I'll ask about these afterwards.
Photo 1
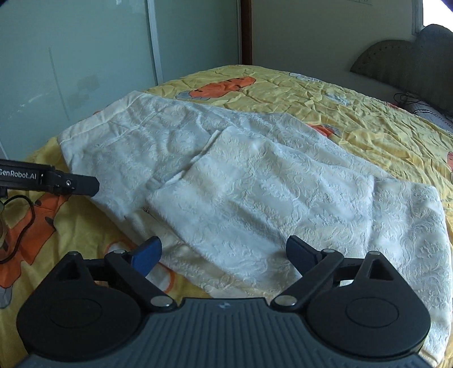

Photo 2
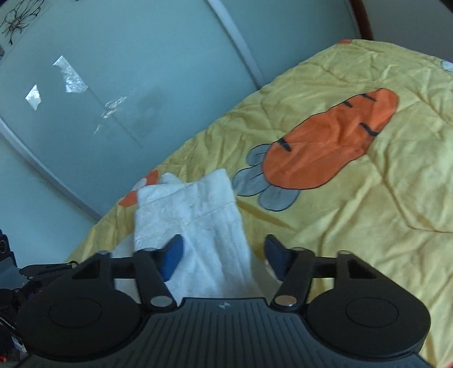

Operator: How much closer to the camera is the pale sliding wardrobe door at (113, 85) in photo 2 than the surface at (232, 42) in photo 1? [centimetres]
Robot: 70.4 cm
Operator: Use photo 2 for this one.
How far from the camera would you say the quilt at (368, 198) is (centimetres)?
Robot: 14.6 cm
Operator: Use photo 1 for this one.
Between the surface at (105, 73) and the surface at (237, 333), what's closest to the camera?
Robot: the surface at (237, 333)
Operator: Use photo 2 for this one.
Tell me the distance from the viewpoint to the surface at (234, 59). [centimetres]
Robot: 64.2 cm
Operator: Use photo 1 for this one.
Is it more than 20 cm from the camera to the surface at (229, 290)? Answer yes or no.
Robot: no
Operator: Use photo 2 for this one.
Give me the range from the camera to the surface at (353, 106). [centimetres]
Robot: 20.9 cm
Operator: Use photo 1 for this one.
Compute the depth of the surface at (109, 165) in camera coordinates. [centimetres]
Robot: 22.1 cm
